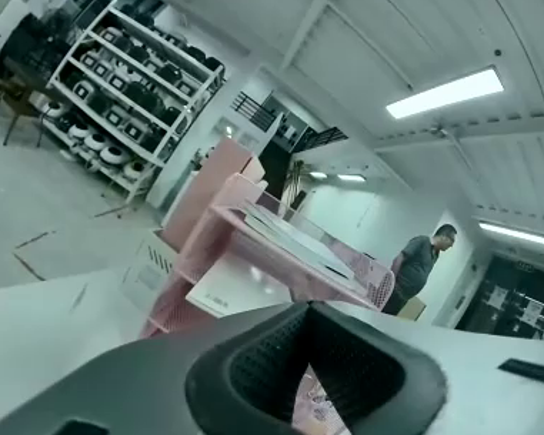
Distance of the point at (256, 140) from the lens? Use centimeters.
463 cm.
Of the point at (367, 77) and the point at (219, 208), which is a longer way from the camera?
I'd go with the point at (367, 77).
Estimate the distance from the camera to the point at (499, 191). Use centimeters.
Its depth is about 211 cm.
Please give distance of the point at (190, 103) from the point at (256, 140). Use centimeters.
~240 cm
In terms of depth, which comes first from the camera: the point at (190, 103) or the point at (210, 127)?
Should be the point at (190, 103).
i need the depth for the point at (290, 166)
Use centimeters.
The point at (290, 166) sits about 510 cm away.
